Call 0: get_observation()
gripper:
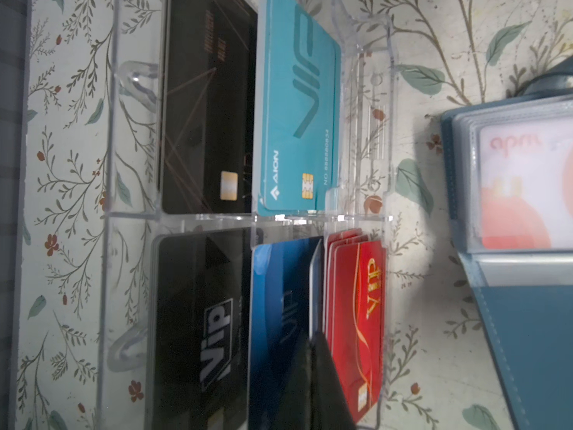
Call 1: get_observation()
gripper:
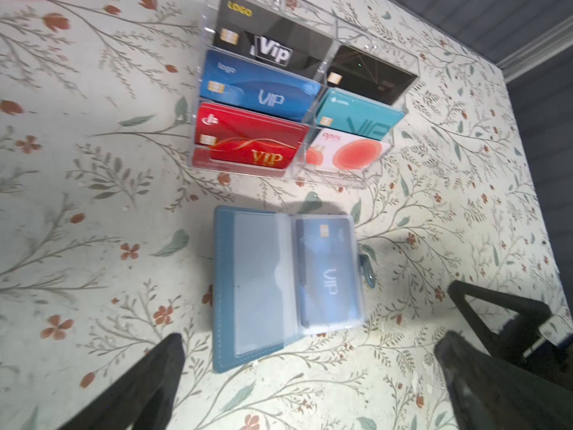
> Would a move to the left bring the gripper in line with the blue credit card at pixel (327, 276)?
No
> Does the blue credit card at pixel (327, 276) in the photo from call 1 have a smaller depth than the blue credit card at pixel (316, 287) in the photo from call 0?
No
